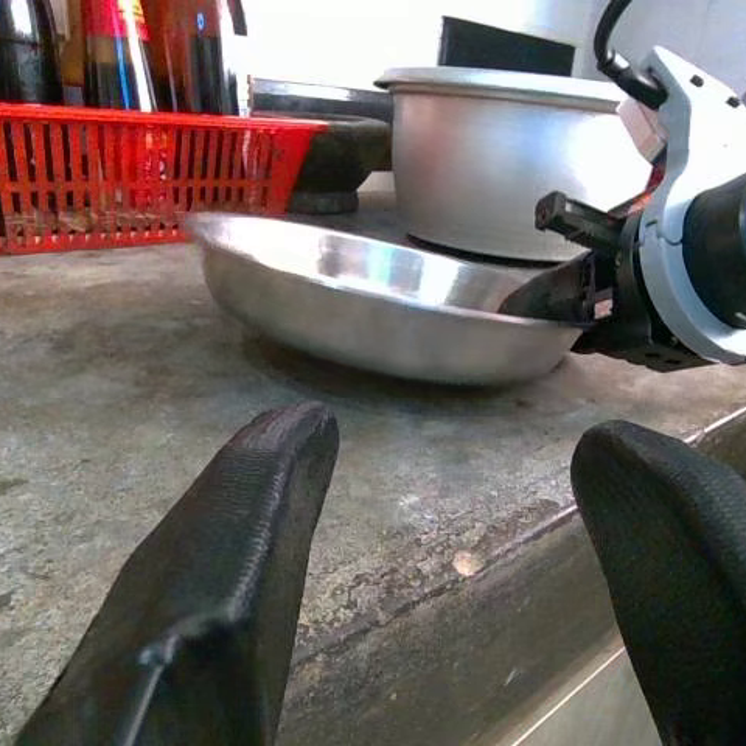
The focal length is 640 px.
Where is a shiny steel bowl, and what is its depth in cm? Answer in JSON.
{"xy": [348, 299], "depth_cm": 21.2}
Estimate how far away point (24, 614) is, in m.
0.128
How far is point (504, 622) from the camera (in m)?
0.179
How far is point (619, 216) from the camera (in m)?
0.234
